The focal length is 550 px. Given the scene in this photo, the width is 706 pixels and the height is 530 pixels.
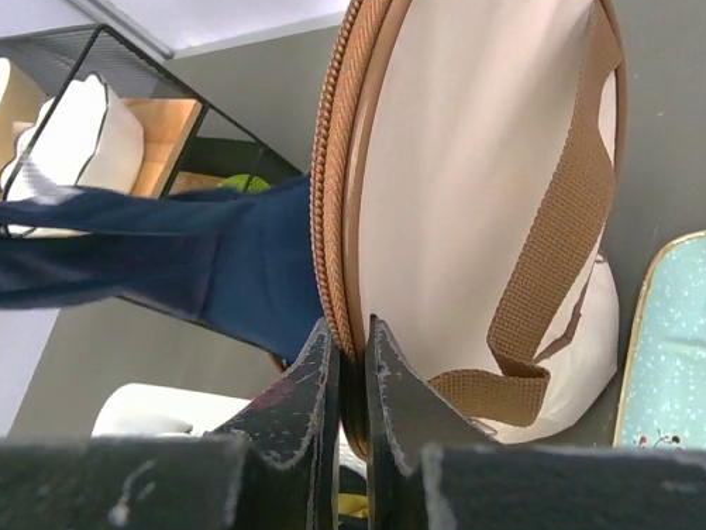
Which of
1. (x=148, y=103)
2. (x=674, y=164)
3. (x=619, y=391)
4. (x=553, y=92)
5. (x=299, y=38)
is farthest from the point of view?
(x=299, y=38)

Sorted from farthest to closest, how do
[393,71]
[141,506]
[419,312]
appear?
1. [419,312]
2. [393,71]
3. [141,506]

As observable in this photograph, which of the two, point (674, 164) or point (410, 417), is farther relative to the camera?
point (674, 164)

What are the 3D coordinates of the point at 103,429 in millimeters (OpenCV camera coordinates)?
(-198, 130, 446)

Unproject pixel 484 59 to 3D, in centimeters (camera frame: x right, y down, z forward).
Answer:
(3.5, -5.4, 14.4)

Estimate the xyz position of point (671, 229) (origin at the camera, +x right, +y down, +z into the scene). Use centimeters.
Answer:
(20.6, -2.3, 34.8)

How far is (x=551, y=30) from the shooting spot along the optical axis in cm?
16.2

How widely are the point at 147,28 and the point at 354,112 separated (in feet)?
2.817

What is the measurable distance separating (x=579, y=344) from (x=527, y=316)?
15.6 cm

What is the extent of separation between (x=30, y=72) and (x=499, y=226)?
51.4cm

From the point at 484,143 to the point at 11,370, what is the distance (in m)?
0.817

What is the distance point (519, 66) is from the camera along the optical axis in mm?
154

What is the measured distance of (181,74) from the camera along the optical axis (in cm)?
80.7

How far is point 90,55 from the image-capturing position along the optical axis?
40.8 centimetres

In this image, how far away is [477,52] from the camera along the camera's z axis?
0.141 metres

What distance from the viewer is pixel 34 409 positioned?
27.98 inches

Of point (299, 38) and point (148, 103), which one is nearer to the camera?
point (148, 103)

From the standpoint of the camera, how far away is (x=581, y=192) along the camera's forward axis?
17.2 centimetres

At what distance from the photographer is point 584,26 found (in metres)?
0.170

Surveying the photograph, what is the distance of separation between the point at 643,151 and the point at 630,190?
0.031 metres

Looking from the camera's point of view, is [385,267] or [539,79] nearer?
[385,267]

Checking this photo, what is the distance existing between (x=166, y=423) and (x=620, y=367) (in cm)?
34.9

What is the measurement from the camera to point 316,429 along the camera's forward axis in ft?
0.262
